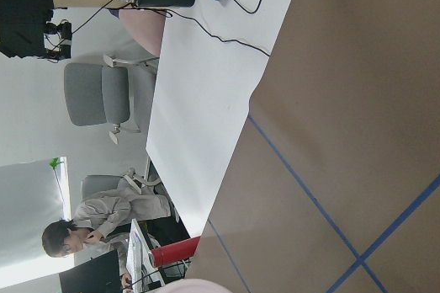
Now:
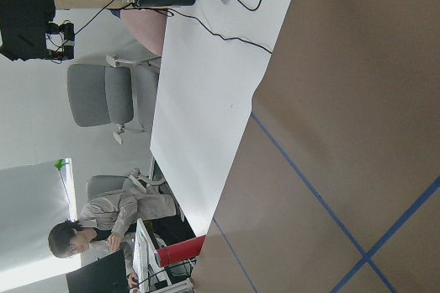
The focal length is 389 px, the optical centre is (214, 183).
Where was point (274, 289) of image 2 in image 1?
[268, 291]
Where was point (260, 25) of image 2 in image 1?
[258, 28]
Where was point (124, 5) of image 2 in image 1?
[122, 5]
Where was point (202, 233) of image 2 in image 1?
[197, 234]
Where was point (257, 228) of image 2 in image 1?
[252, 230]
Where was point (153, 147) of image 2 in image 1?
[149, 148]
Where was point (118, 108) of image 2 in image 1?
[114, 108]
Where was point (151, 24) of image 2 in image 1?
[150, 25]
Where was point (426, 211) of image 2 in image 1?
[421, 215]
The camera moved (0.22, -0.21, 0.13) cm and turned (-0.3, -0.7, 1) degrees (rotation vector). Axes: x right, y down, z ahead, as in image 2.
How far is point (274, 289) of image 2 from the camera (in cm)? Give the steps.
Match in image 1: (268, 291)
Lens distortion: small
Without the rotation = (268, 291) rotated by (0.3, 0.7, -1) degrees = (275, 288)
Disparity in x = 275 - 274 = 1 px, too small to triangulate
Depth by eye: about 96.0 cm
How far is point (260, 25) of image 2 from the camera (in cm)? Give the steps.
Match in image 1: (258, 28)
Lens distortion: small
Without the rotation = (258, 28) rotated by (0.3, 0.7, -1) degrees = (260, 25)
Disparity in x = 260 - 260 = 0 px, too small to triangulate
Depth by eye: about 95.6 cm
